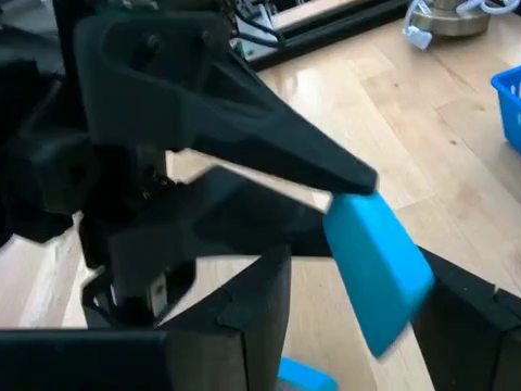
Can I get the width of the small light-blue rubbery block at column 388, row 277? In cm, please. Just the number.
2.0
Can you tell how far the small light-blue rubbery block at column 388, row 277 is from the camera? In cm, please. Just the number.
7.3
